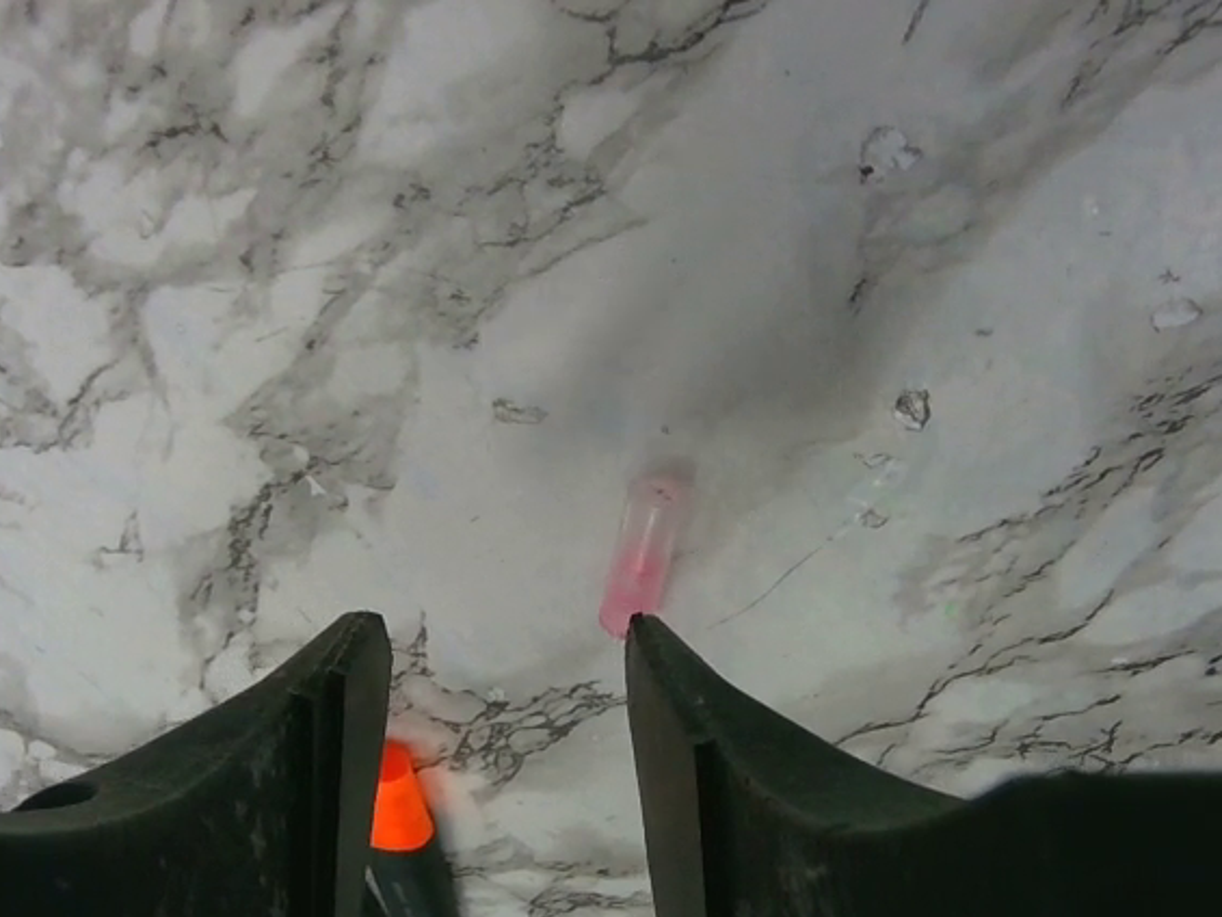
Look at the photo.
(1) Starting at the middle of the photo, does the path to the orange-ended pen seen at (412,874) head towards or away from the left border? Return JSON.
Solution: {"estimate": "towards"}
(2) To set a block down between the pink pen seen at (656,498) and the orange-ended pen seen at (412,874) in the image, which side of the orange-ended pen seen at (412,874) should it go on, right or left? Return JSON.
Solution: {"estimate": "right"}
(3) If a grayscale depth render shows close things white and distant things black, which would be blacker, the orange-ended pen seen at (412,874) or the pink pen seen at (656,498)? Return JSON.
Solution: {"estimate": "the orange-ended pen"}
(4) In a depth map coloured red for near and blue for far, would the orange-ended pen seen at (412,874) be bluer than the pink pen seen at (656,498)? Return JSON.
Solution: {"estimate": "yes"}
